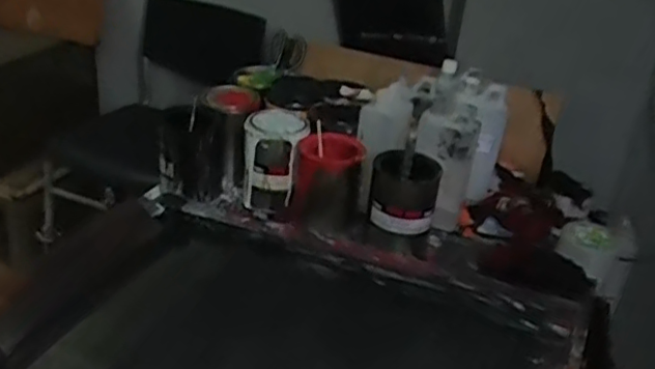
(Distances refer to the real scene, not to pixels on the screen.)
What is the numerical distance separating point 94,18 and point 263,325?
3.286ft

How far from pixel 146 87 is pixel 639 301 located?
1.145 meters

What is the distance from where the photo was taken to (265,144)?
1.064 meters

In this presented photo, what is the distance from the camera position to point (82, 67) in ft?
5.188

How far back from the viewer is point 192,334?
93.2 centimetres

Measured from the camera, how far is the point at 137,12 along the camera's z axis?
1539 millimetres

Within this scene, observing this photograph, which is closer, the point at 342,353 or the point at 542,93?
the point at 342,353

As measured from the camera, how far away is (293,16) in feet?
4.343

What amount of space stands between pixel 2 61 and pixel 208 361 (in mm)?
944

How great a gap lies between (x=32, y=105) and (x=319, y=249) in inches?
34.28

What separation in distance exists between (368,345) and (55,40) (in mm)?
1118

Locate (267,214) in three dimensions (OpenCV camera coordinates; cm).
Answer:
(-9.8, 4.9, 111.9)

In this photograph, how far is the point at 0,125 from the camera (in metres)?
1.530

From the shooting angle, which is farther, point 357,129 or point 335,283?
point 357,129

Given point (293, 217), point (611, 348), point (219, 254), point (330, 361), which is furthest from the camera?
point (611, 348)

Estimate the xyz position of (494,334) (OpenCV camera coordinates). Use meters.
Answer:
(0.207, 0.185, 0.837)

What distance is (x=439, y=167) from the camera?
1036mm

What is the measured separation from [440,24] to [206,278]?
59.5cm

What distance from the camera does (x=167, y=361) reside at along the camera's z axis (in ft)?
2.951

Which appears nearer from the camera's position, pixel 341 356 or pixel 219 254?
pixel 341 356

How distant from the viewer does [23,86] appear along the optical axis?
4.900ft

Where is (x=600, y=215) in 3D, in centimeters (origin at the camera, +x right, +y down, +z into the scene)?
(48.6, 5.4, 120.6)

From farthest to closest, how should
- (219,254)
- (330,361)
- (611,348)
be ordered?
(611,348), (219,254), (330,361)
